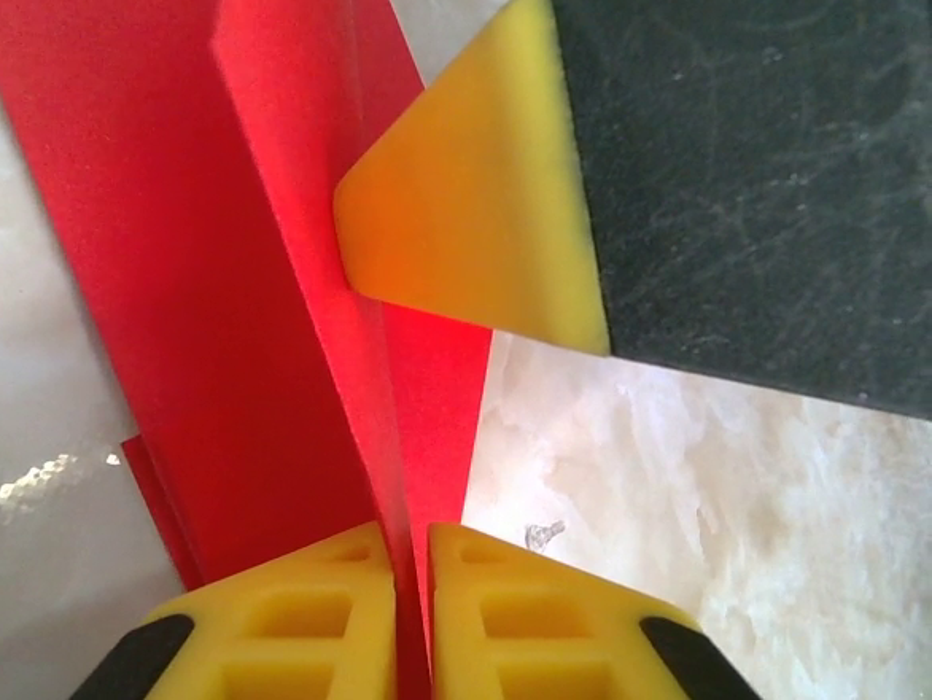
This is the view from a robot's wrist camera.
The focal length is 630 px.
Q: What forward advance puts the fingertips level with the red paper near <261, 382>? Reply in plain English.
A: Looks like 1.8 centimetres.
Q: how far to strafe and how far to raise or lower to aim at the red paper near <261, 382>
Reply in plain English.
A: Move 2.6 centimetres to the left and 1.8 centimetres up to align with the red paper near <261, 382>.
